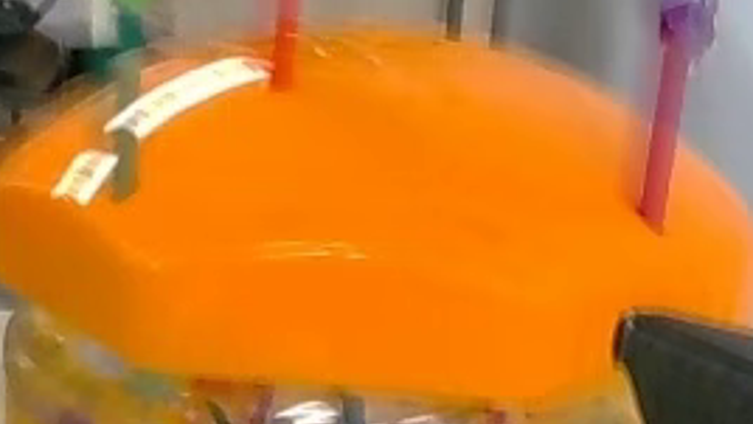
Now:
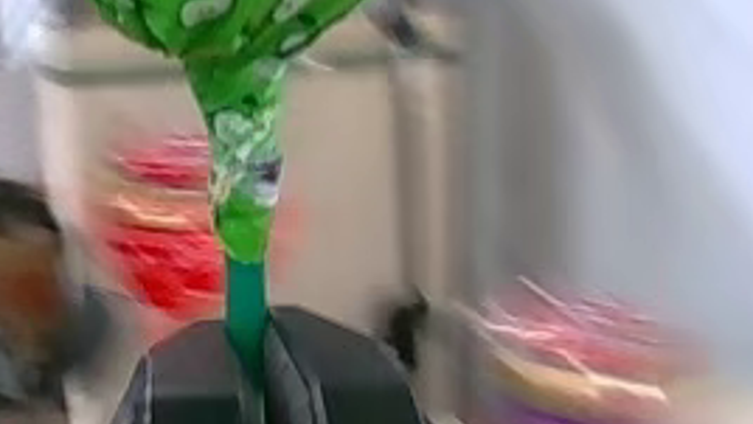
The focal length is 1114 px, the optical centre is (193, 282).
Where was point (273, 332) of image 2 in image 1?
on the gripper
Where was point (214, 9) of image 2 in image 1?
moved
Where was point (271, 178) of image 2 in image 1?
moved
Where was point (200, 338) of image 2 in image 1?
on the gripper
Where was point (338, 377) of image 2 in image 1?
on the gripper
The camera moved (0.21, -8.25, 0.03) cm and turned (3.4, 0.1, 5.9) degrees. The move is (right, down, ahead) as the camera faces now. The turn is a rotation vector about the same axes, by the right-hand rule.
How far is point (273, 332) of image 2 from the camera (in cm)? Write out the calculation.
Same point in image 1: it moves with the camera, so can't triangulate
Estimated depth ≈ 9.1 cm
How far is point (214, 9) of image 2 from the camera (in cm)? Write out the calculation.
Same point in image 1: it moved, so can't triangulate
Estimated depth ≈ 9.8 cm
